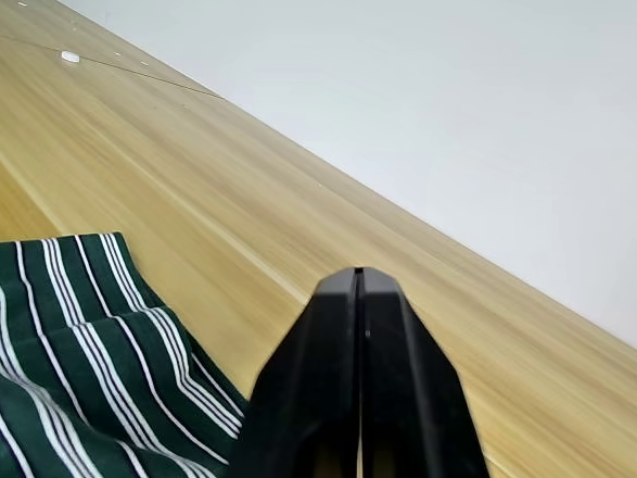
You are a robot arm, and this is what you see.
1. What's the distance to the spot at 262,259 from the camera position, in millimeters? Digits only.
333
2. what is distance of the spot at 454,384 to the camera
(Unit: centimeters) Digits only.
5.9
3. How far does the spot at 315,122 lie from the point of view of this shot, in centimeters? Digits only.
67.5
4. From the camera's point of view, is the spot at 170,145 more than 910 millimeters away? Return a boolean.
false
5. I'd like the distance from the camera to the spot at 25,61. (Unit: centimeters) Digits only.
48.0
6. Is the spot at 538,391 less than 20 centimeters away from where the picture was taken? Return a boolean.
false
